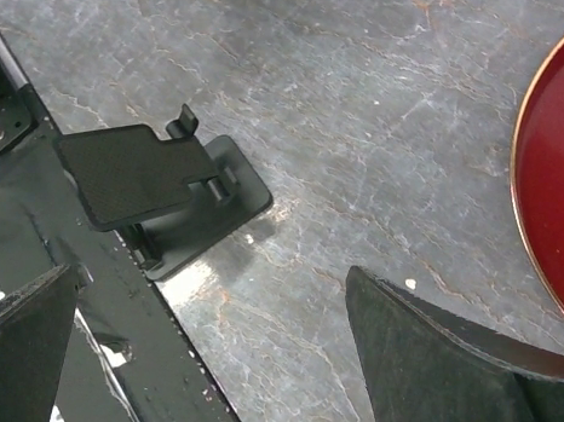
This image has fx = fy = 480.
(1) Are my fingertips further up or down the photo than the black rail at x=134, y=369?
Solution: Up
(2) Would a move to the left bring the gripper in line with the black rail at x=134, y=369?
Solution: Yep
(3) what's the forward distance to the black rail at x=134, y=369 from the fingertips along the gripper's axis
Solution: 2.4 inches
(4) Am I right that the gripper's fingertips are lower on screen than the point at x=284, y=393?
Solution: Nope
